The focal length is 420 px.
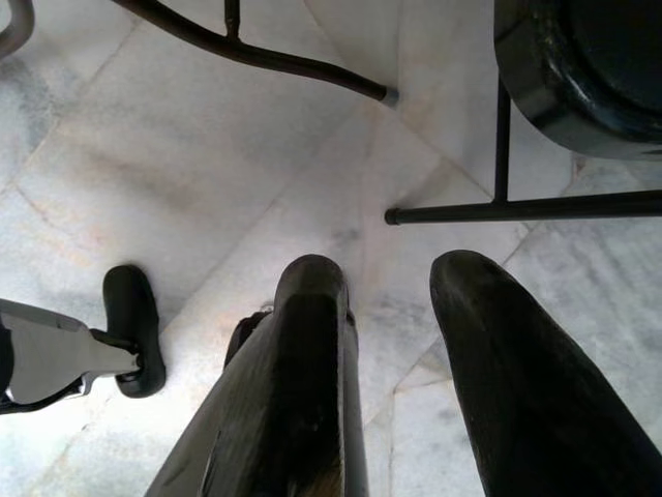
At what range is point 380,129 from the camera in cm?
60.8

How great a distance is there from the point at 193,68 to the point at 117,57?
112mm

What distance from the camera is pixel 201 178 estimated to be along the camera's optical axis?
23.92 inches

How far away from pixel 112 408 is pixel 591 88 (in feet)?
2.277

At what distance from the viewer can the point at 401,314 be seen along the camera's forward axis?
0.621 m

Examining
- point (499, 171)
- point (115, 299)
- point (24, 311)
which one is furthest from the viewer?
point (115, 299)

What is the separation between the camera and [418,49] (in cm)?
60.0

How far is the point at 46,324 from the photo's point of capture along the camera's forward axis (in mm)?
376

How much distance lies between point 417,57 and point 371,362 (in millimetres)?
451

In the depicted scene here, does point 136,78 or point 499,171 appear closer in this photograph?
point 499,171

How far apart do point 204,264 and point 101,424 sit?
0.284 metres

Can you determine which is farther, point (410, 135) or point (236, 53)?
point (410, 135)

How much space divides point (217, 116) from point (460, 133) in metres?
0.353

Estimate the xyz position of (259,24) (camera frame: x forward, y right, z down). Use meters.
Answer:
(0.594, -0.105, -0.314)

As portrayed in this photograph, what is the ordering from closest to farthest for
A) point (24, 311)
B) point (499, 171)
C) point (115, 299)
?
1. point (24, 311)
2. point (499, 171)
3. point (115, 299)

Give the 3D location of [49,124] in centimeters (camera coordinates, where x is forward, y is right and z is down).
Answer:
(60.5, -41.3, -17.5)

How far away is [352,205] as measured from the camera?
2.013ft

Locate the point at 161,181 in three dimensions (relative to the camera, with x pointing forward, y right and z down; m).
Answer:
(0.607, -0.249, -0.092)

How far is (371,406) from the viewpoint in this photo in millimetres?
626

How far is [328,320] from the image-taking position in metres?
0.074

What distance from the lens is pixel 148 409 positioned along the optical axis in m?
0.618

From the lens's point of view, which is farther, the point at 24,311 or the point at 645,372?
the point at 645,372

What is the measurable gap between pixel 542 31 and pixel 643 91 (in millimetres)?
52
